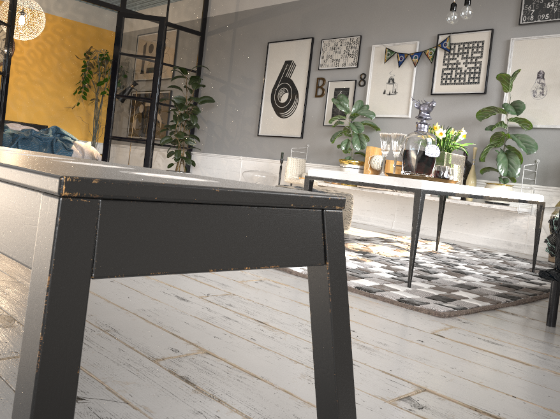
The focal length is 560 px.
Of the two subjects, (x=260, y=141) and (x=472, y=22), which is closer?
(x=472, y=22)

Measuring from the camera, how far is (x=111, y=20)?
1008 centimetres

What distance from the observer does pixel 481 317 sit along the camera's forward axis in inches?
86.4

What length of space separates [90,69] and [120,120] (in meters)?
2.92

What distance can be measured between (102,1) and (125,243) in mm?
7511

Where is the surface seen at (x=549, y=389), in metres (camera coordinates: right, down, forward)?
(0.69, 0.46, 1.46)

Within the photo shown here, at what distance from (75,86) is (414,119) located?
6542 mm

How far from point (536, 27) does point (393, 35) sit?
1.52 m

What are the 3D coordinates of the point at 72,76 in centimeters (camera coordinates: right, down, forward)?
(-359, -230, 975)

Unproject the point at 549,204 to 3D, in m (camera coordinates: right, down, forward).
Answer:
(2.28, -0.05, 4.73)

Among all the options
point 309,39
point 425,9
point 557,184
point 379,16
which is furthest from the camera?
point 309,39

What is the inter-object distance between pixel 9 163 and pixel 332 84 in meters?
6.11

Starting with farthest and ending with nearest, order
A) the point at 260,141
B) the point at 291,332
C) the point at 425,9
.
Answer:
the point at 260,141 → the point at 425,9 → the point at 291,332

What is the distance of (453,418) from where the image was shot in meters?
1.21

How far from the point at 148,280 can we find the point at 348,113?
4.00m

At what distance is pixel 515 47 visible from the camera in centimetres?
494

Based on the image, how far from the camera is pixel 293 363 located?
144 cm

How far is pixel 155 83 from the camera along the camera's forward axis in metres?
7.43

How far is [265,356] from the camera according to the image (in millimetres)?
1469

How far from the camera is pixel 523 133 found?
16.1 ft

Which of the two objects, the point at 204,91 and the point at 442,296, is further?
the point at 204,91

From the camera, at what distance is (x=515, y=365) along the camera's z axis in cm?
164

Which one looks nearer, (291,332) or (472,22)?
(291,332)
